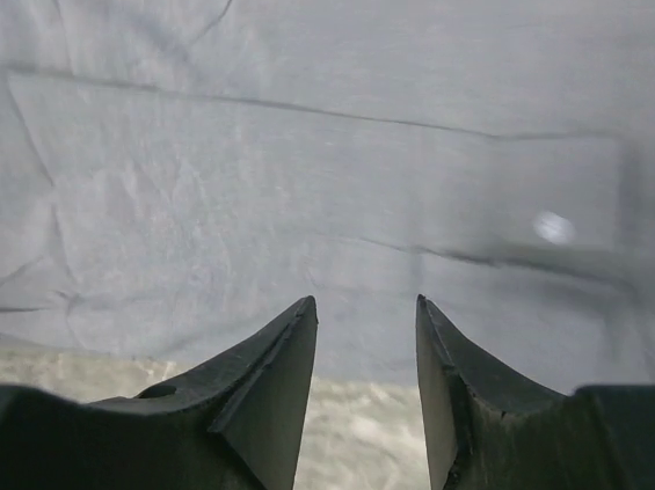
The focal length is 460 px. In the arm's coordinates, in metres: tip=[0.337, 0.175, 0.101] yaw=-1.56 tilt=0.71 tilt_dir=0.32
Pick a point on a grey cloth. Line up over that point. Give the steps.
Grey cloth: pixel (230, 148)
Going straight down, the gripper lands at: (415, 257)
Gap right in the picture: about -0.098 m
Gap up in the picture: about 0.054 m
Picture right, in the arm's axes = (cos(yaw), sin(yaw)) = (cos(-1.56), sin(-1.56)) = (0.011, -1.000)
Picture up, in the arm's axes = (-sin(yaw), cos(yaw)) = (1.000, 0.011)
Move = gap right * picture right + gap up * picture up = -0.098 * (0.011, -1.000) + 0.054 * (1.000, 0.011) = (0.053, 0.099) m
New position = tip + move = (0.337, 0.175) + (0.053, 0.099) = (0.390, 0.274) m
Length of the move = sqrt(0.053^2 + 0.099^2) = 0.112 m
Lined up already (within 0.02 m)? 0.112 >= 0.02, so no
